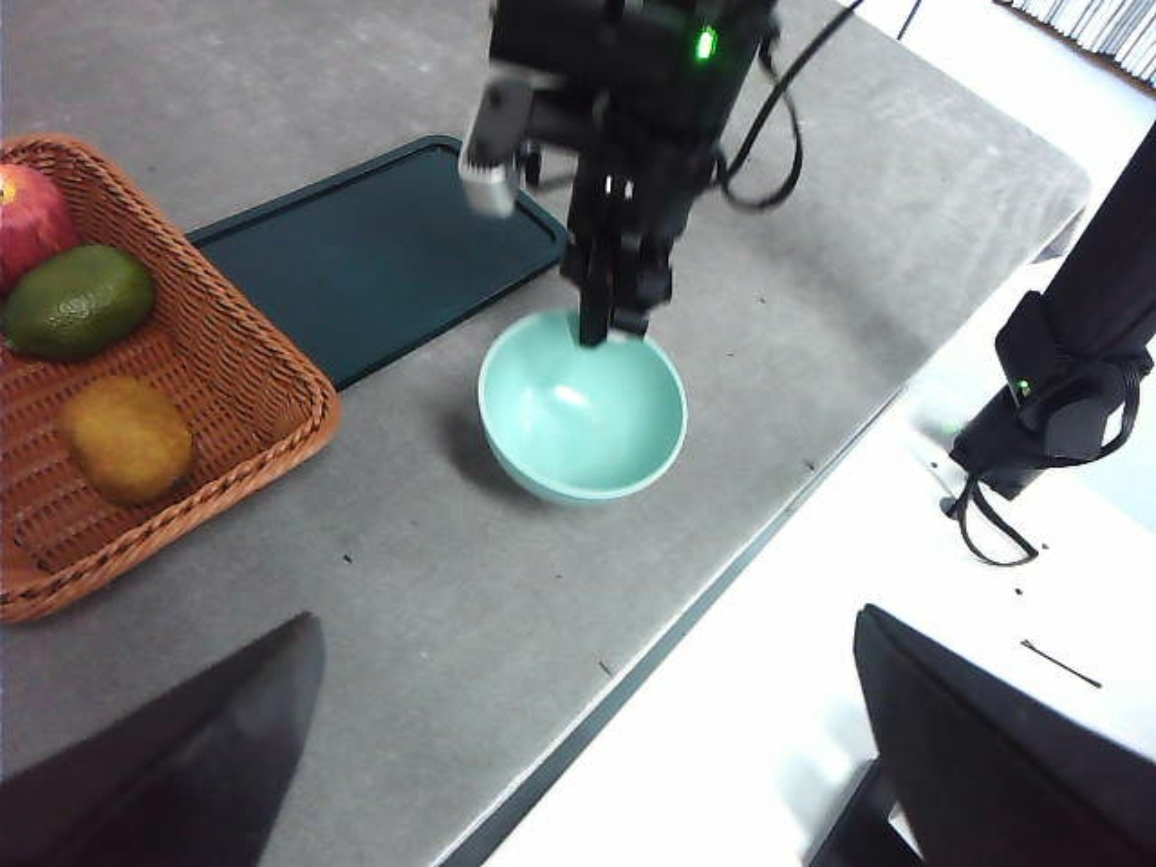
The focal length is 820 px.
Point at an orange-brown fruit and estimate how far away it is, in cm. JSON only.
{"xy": [125, 439], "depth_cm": 41.9}
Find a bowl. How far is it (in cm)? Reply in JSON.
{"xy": [582, 409], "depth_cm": 53.0}
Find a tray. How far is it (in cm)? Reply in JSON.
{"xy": [362, 253], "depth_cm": 60.3}
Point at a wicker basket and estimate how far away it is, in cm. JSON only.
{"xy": [271, 389], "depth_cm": 46.9}
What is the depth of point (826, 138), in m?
0.84
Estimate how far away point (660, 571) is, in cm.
50.9
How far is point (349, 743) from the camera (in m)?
0.41
